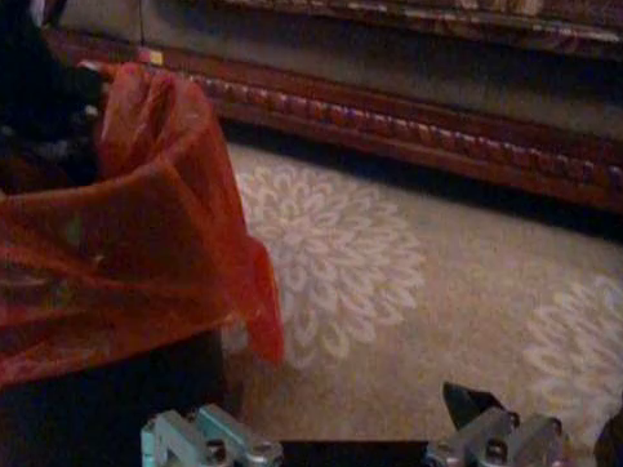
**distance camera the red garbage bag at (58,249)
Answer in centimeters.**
Along the camera's viewing axis, the red garbage bag at (58,249) is 26cm out.

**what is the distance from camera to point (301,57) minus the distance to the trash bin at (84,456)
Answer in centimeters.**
The difference in camera distance, point (301,57) minus the trash bin at (84,456), is 46cm.

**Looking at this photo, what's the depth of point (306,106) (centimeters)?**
The estimated depth of point (306,106) from the camera is 80cm.

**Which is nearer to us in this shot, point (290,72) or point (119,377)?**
Between point (119,377) and point (290,72), the nearer to the camera turns out to be point (119,377).

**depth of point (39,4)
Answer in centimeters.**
The z-distance from the camera to point (39,4) is 99cm.

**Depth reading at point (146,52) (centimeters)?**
The image puts point (146,52) at a depth of 88cm.

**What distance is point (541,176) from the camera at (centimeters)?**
The depth at point (541,176) is 69cm.

